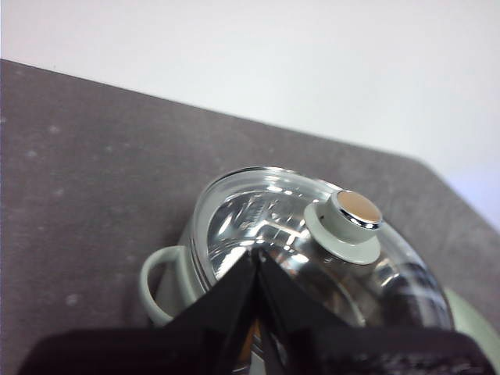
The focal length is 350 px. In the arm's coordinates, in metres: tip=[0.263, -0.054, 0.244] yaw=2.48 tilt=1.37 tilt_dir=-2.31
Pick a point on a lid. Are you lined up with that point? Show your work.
Lid: at (323, 232)
Where the gripper would land if lowered vertically: below the image
Offset right in the image ≈ 0.082 m
Offset up in the image ≈ 0.122 m
Image right, in the arm's axes = (cos(yaw), sin(yaw)) = (cos(2.48), sin(2.48)) = (-0.789, 0.614)
Image up, in the arm's axes = (-sin(yaw), cos(yaw)) = (-0.614, -0.789)
Move = offset right × image right + offset up × image up = 0.082 × (-0.789, 0.614) + 0.122 × (-0.614, -0.789) = (-0.140, -0.046) m
Target = tip + move = (0.263, -0.054) + (-0.140, -0.046) = (0.123, -0.100) m
Distance to move = √((-0.140)² + (-0.046)²) = 0.147 m
Lined up (within 0.02 m)? 0.147 ≥ 0.02, so no
